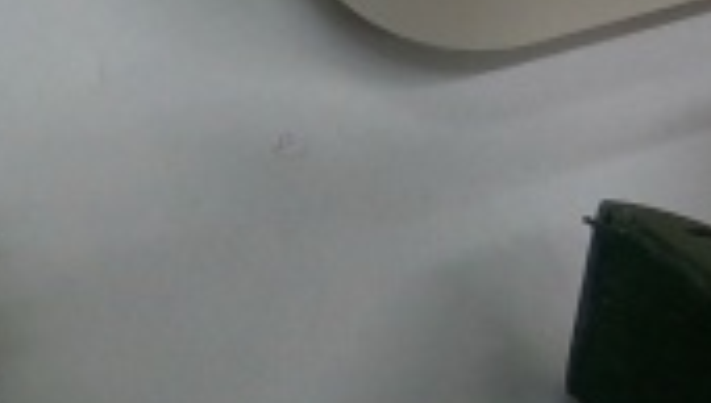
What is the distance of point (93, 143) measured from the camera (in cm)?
11.9

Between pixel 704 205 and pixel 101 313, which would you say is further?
pixel 704 205

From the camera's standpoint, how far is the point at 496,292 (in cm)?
11.7

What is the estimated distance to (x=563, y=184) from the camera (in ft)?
0.41

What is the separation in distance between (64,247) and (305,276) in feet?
0.10

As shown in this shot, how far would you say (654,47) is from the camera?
0.459ft

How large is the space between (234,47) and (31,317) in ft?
0.16

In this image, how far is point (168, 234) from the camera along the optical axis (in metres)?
0.11

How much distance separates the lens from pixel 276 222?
117 mm

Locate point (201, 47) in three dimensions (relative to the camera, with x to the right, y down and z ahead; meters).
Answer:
(-0.022, -0.022, 0.128)

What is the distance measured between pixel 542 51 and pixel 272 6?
0.04 metres

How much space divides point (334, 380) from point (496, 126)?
4.3 centimetres

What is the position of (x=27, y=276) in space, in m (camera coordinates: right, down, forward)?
(-0.041, 0.009, 0.108)

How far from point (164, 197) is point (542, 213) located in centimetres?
4.9

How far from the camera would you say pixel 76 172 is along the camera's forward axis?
0.12 metres

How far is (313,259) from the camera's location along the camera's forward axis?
116mm

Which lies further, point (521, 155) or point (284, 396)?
point (521, 155)

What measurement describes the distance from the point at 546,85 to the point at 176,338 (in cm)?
6.4

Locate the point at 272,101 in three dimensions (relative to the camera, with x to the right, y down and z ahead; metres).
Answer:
(-0.012, -0.014, 0.126)

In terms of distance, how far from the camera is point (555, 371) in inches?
4.48

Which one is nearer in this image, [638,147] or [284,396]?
[284,396]
